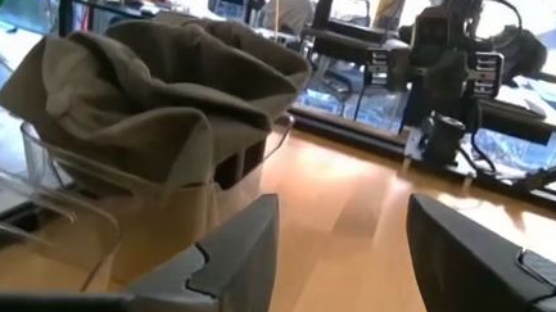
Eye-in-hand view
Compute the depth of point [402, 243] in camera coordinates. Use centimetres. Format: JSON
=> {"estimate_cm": 49.5}
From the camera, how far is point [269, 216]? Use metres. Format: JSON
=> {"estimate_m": 0.090}
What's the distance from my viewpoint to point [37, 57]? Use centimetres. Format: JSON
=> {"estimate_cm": 32.4}
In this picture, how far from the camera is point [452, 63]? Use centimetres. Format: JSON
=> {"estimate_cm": 52.5}
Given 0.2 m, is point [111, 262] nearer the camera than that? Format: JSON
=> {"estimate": false}
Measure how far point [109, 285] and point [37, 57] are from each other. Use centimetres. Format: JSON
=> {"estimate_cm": 18.9}
